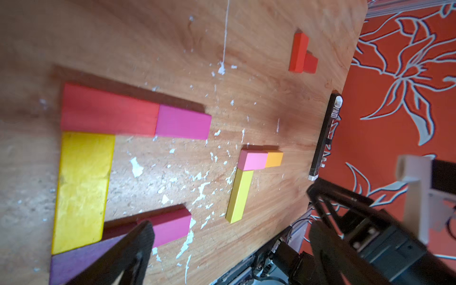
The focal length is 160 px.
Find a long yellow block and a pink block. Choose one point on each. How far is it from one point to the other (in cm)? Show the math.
Long yellow block: pixel (87, 149), depth ≈ 11.7 cm
Pink block: pixel (179, 123), depth ≈ 15.9 cm
Difference across the image ≈ 5.8 cm
Depth difference = 15.9 − 11.7 = 4.2 cm
Straight-line distance = √(difference across the image² + depth difference²) = √(5.8² + 4.2²) = 7.2 cm
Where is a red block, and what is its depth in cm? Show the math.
Position in the image: (95, 111)
Opposite edges: (108, 133), (111, 93)
Size in the image = √((111 − 108)² + (133 − 93)²) = 40 px
Physical size ≈ 2.9 cm
Depth = focal length × physical size ÷ size in the image = 160 × 2.9 ÷ 40 = 11.6 cm
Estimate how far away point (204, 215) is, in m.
0.24
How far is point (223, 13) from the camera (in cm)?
17.8
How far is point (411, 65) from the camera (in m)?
0.50
